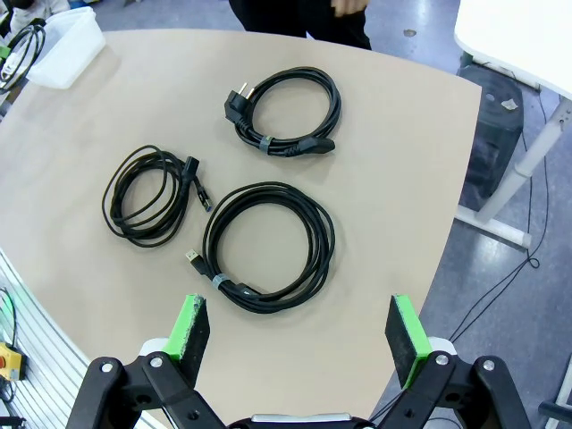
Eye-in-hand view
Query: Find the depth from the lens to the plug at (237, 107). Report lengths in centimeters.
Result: Approx. 41.1 centimeters.
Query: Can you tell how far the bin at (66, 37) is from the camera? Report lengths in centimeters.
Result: Approx. 52.5 centimeters.
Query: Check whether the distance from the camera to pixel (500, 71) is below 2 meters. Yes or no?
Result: Yes.
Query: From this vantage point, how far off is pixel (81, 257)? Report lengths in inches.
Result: Approx. 16.9 inches.
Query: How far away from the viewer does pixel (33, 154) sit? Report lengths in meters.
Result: Approx. 0.567 meters.
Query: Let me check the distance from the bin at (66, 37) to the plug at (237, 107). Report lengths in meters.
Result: Approx. 0.528 meters.
